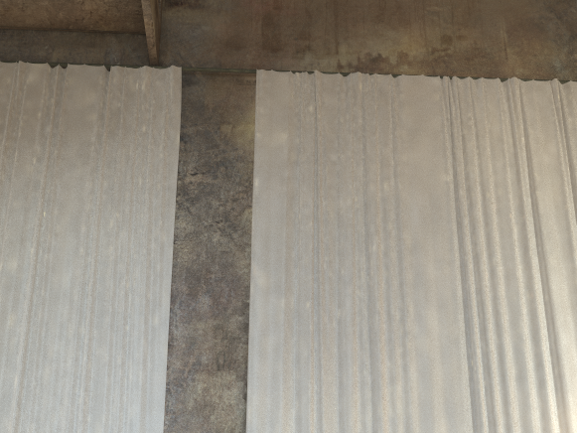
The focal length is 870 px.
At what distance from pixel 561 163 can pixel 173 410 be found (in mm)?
5857

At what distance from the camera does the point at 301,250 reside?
1053 cm

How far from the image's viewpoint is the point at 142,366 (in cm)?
970

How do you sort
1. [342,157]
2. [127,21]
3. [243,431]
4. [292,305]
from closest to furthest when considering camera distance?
[243,431] → [292,305] → [342,157] → [127,21]

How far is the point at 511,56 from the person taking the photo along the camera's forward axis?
12.4 meters

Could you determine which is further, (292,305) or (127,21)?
(127,21)

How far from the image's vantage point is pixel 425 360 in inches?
390

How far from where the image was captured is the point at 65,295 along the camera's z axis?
10.1 m

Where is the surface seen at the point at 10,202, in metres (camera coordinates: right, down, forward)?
(-3.34, -0.16, 10.61)

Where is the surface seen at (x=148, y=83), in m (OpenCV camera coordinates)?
(-1.82, -1.70, 11.62)

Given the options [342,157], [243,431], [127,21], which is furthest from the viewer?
[127,21]

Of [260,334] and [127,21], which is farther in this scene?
[127,21]

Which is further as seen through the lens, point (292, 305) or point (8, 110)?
point (8, 110)

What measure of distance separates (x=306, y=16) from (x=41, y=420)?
6630mm

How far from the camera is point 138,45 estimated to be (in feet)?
39.8

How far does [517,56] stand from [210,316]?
5.77m

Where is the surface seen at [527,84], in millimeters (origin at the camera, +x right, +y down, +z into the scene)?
(3230, -1758, 12012)

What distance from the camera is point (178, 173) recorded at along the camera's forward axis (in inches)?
440

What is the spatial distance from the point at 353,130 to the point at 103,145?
3174 mm

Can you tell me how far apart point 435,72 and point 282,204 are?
10.1ft

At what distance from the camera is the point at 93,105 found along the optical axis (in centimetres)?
1143

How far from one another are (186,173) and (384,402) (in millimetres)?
3869

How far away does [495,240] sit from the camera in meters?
10.7
